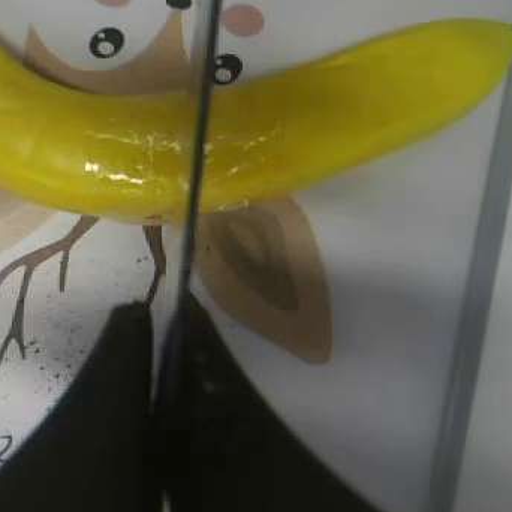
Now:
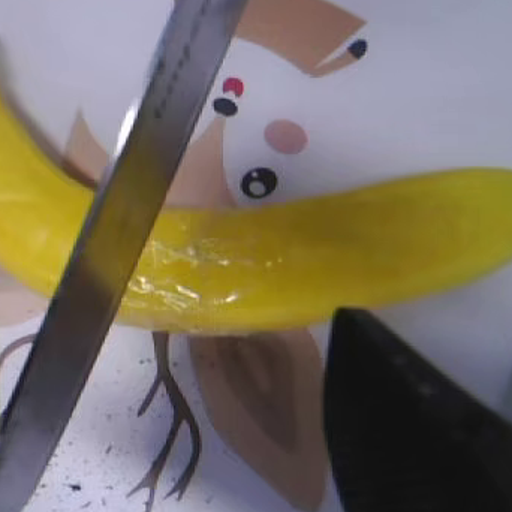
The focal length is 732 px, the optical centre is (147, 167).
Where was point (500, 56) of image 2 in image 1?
out of view
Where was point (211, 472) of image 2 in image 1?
hidden
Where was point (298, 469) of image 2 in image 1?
[302, 328]
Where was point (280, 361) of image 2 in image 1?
[271, 234]
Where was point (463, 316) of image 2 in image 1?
[428, 163]
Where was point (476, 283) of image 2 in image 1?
[436, 131]
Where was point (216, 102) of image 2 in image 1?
out of view
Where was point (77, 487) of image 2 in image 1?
hidden
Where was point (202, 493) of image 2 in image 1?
hidden
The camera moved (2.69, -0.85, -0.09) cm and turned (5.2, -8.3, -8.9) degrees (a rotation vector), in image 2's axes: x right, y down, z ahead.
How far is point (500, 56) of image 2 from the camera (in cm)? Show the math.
Same point in image 1: out of view, so can't triangulate
Estimated depth ≈ 23.6 cm
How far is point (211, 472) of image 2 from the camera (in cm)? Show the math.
Same point in image 1: hidden, so can't triangulate
Estimated depth ≈ 22.2 cm
